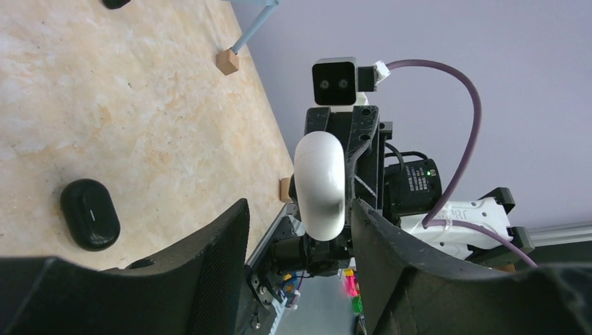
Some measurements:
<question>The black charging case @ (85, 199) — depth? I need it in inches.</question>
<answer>10.3</answer>
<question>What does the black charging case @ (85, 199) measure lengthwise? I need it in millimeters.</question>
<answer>66</answer>
